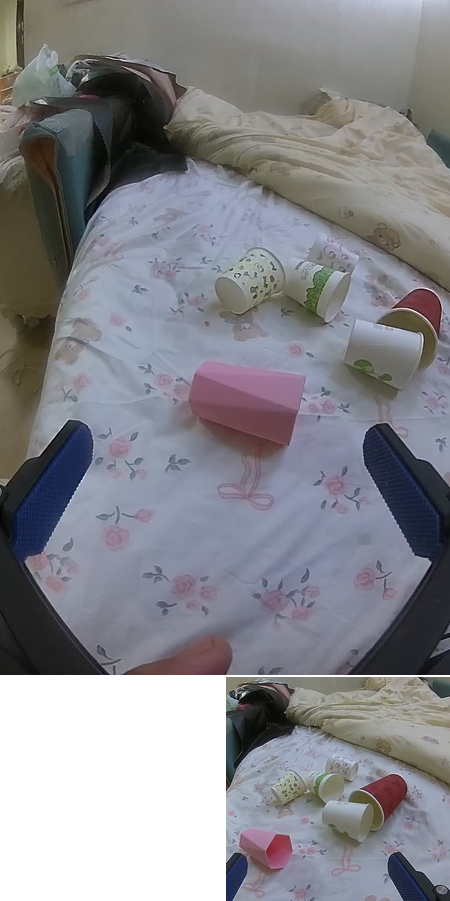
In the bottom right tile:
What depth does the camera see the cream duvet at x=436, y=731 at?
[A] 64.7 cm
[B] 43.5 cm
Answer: B
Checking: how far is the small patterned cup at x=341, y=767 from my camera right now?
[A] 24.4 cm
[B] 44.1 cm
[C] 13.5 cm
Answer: B
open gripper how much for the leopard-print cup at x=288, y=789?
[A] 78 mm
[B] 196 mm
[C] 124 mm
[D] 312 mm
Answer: A
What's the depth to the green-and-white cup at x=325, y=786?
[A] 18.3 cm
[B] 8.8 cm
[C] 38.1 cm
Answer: C
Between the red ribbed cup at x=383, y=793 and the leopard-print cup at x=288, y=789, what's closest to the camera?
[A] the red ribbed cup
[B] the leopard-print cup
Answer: A
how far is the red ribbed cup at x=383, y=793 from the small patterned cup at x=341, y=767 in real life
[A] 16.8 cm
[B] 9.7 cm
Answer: A
